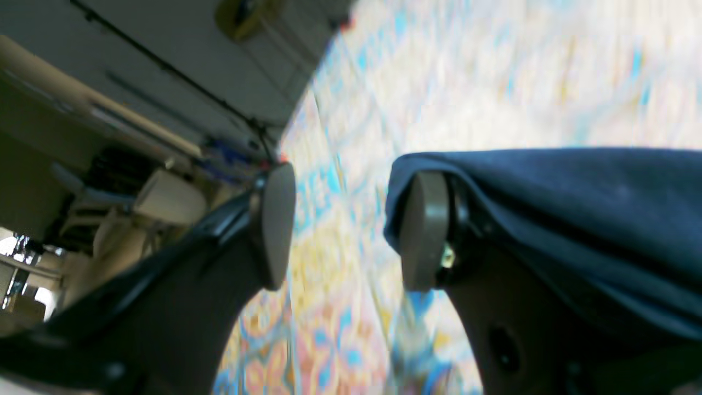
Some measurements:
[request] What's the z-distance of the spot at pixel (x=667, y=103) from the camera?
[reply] 7.4 inches
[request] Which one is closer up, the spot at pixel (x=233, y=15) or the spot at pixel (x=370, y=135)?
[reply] the spot at pixel (x=370, y=135)
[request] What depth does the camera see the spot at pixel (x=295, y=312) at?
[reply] 13.0 inches
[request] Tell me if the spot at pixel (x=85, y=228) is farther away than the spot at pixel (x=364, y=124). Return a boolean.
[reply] true
